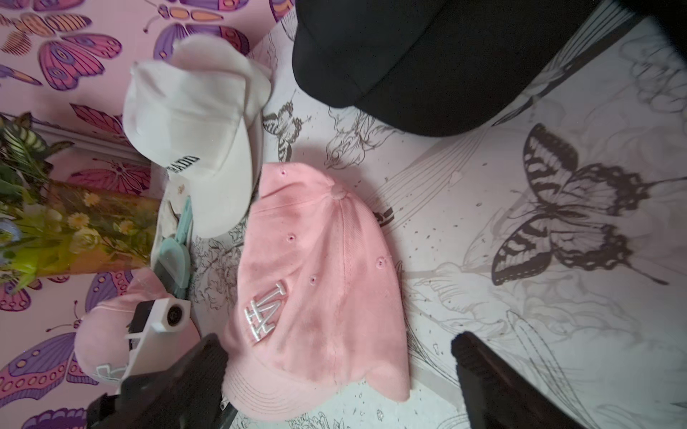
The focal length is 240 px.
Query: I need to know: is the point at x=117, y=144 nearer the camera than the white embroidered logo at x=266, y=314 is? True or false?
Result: False
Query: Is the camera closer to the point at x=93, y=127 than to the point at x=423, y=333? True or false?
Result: False
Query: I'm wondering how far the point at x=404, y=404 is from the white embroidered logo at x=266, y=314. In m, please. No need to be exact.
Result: ~0.12 metres
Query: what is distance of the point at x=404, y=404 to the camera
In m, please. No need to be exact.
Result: I'd say 0.17 metres.
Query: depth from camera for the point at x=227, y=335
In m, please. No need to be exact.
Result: Roughly 0.21 metres from the viewpoint.
